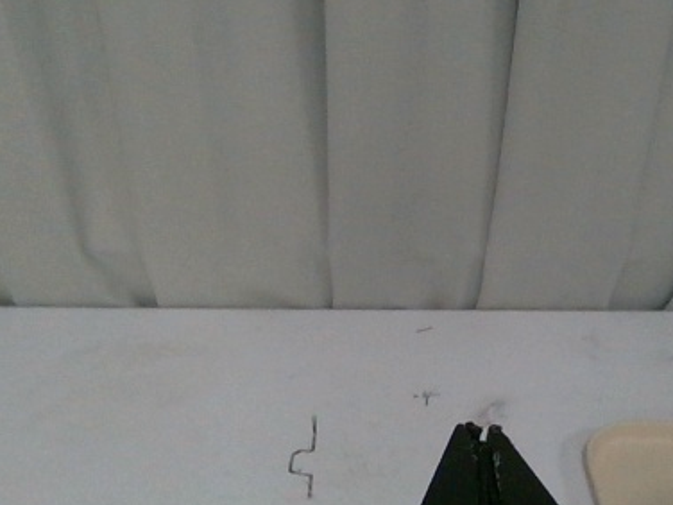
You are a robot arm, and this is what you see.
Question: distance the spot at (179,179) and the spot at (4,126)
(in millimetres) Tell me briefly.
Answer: The real-world distance between the spot at (179,179) and the spot at (4,126) is approximately 114 millimeters.

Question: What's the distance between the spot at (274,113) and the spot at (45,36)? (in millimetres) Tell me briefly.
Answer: The distance of the spot at (274,113) from the spot at (45,36) is about 145 millimeters.

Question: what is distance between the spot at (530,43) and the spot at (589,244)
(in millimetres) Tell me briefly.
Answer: Taking depth into account, the spot at (530,43) and the spot at (589,244) are 170 millimeters apart.

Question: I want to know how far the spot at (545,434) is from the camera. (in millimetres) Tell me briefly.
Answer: The distance between the lens and the spot at (545,434) is 457 millimeters.

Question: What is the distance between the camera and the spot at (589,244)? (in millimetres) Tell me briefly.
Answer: From the viewpoint of this photo, the spot at (589,244) is 525 millimeters away.

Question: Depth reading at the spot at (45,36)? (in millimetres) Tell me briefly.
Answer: Along the camera's viewing axis, the spot at (45,36) is 456 millimeters out.

